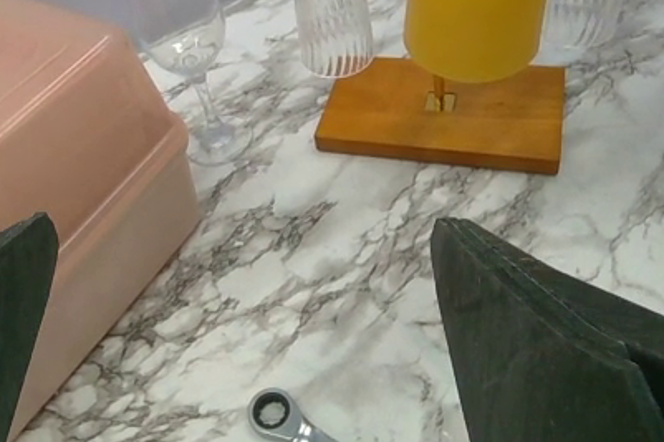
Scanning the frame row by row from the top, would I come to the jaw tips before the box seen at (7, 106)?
No.
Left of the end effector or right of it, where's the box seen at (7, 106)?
It's left for the box seen at (7, 106).
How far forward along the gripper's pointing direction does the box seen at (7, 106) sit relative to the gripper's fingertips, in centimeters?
19.9 centimeters in the pointing direction.
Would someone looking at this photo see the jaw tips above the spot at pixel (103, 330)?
Yes.
